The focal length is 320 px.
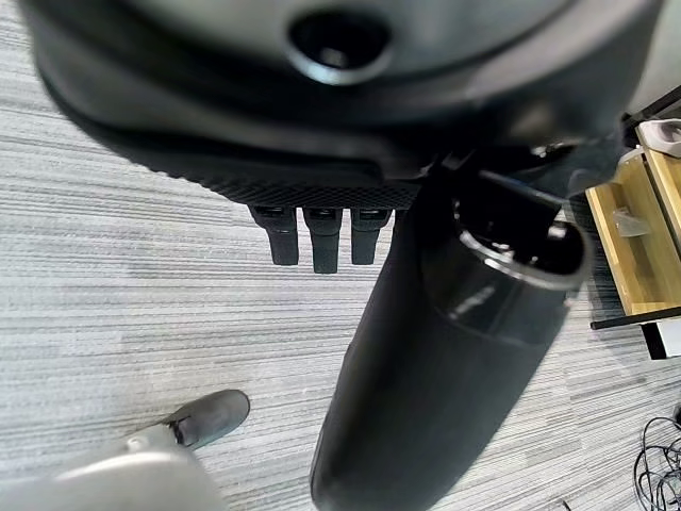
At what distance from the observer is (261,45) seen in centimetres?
4.2

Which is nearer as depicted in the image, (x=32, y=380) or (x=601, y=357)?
(x=32, y=380)

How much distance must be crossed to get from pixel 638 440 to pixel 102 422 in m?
1.37

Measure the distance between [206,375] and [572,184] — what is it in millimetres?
602

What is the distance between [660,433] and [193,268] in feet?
4.72

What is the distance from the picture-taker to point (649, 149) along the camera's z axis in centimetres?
88.3

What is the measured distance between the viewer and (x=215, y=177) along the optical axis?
6.3 centimetres

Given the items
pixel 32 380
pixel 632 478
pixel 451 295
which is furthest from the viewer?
pixel 632 478

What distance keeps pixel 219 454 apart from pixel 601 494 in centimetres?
98.2

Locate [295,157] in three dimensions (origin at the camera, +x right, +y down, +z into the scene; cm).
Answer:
(-1.1, -1.9, 5.6)

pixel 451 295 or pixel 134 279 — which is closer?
pixel 451 295

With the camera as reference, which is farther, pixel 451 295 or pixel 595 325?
pixel 595 325

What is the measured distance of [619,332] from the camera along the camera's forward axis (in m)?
1.07

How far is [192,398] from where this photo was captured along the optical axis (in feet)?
1.75

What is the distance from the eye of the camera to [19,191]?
0.52m

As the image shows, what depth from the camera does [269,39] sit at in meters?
0.04

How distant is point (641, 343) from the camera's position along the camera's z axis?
1.10m

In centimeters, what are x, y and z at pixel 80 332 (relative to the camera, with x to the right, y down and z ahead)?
(-43.0, 10.2, 50.4)

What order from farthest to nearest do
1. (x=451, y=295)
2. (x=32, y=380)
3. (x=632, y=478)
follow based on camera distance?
(x=632, y=478), (x=32, y=380), (x=451, y=295)

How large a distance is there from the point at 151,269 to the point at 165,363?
0.16 m

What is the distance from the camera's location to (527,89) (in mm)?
47

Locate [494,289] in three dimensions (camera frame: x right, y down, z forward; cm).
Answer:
(2.0, 0.3, 4.7)

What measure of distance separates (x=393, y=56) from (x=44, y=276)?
2.222 ft
